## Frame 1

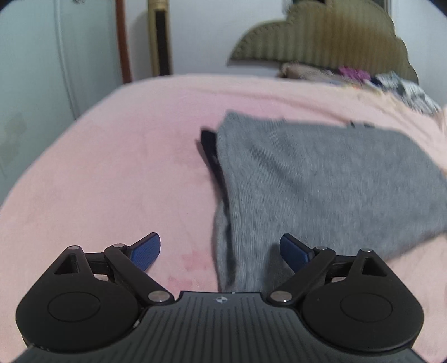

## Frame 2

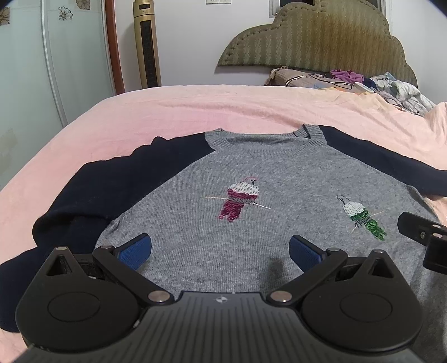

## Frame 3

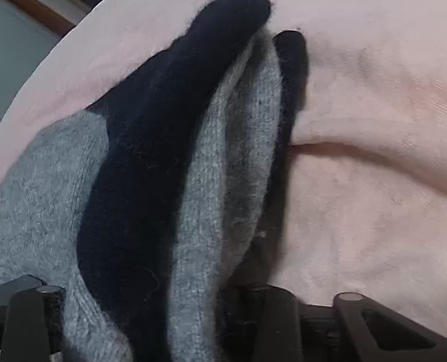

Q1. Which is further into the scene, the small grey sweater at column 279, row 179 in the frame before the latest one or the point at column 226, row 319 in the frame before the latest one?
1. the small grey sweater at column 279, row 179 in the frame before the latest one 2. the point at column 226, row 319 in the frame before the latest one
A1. 1

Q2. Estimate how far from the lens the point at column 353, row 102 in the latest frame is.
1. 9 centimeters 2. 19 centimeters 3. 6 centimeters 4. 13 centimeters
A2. 4

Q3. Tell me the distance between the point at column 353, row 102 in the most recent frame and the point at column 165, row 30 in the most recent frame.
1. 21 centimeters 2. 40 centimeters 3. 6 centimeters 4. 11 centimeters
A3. 1

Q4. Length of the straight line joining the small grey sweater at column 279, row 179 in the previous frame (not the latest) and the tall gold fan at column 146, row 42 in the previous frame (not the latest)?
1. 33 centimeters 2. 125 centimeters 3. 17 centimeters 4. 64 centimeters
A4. 2

